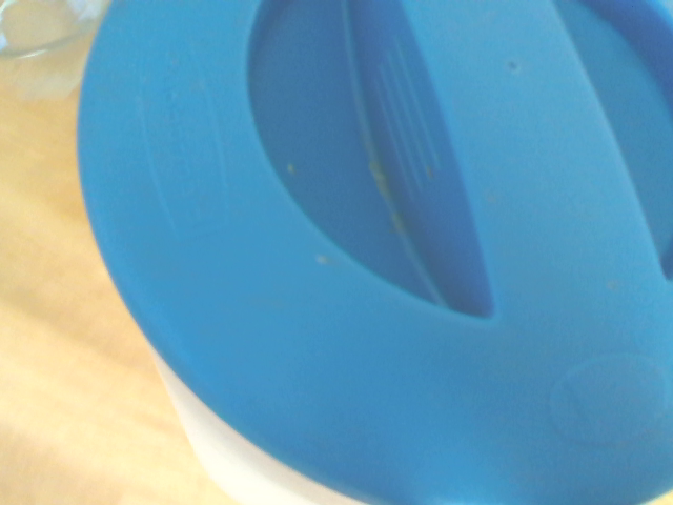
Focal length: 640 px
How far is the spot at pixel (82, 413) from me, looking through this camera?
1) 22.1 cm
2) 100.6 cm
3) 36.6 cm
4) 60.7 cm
3) 36.6 cm
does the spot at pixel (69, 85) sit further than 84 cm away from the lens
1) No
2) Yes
1) No
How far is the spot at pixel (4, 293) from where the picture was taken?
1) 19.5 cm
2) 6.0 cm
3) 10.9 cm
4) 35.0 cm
4) 35.0 cm
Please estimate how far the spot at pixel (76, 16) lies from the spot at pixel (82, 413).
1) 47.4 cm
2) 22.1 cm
2) 22.1 cm
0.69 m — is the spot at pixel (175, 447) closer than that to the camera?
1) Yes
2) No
1) Yes
